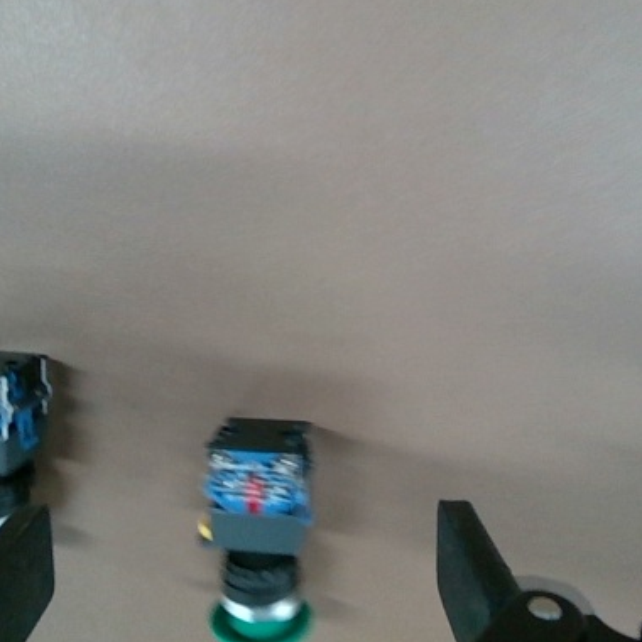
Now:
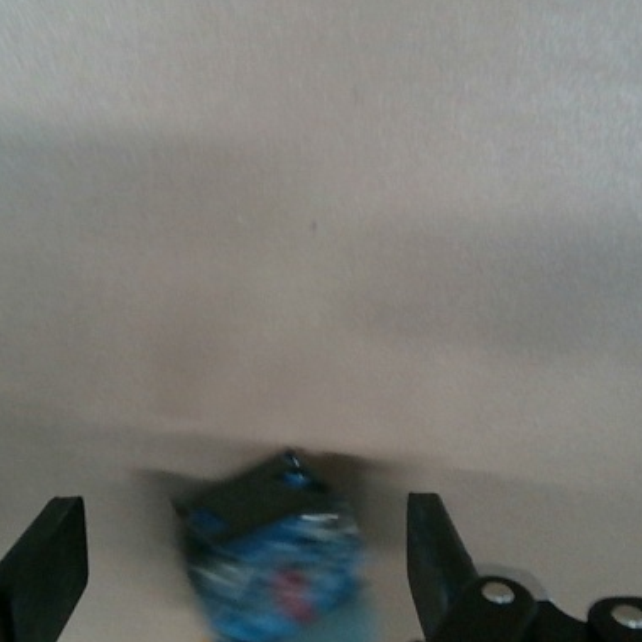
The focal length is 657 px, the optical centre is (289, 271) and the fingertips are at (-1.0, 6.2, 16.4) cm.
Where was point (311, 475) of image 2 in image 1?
[304, 439]
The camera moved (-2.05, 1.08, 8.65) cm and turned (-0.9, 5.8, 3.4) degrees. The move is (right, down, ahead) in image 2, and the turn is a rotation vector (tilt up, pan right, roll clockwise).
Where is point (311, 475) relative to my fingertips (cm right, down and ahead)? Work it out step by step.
Same point in image 1: (304, 439)
Lens distortion: small
Corrected for the turn = (304, 439) rotated by (0.9, -5.8, -3.4) degrees = (247, 429)
Shift in x = 247 − 311 = -64 px
Pixels from centre = 247 − 289 = -42 px
Depth = (focal length × move right − pixels from centre × move ahead) / shift = (657 × (-2.05) − (-42) × 8.65) / (-64) = (-1346.85 − (-363.3)) / (-64) = -983.55 / (-64) = 15.4 cm
Right of the camera = (x − centre x) × depth / focal length = (311 − 289) × 15.4 / 657 = 0.5 cm
Down from the camera = (y − centre y) × depth / focal length = (475 − 271) × 15.4 / 657 = 4.8 cm
Offset = (right, down, depth) − fingertips = (0.5, 4.8, 15.4) − (-1.0, 6.2, 16.4) = (1.5, -1.4, -1.0) cm
Would closing now pinch that exact spot? maybe
